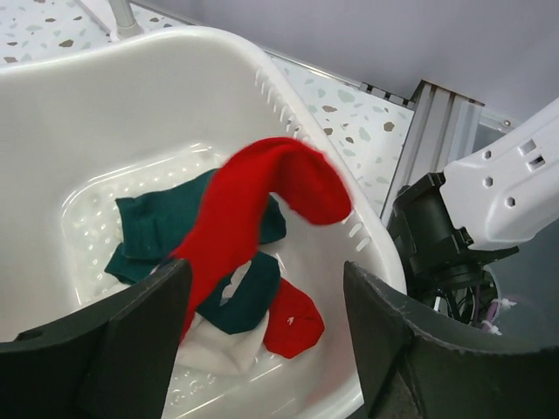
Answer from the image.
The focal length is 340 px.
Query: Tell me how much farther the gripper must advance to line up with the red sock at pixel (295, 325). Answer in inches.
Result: About 2.2 inches, forward only.
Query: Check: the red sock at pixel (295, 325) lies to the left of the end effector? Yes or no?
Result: No.
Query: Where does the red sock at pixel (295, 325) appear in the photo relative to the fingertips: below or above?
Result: The red sock at pixel (295, 325) appears below the fingertips in the photo.
